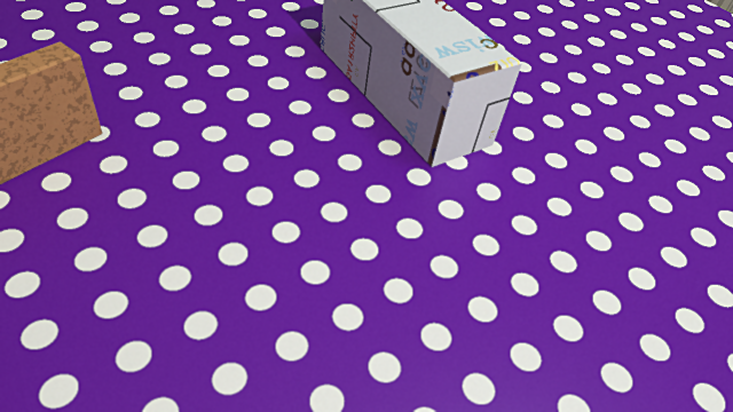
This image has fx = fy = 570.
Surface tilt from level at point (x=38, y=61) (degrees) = 1
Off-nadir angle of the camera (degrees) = 44
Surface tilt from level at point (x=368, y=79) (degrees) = 90
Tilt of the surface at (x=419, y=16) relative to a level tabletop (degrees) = 0
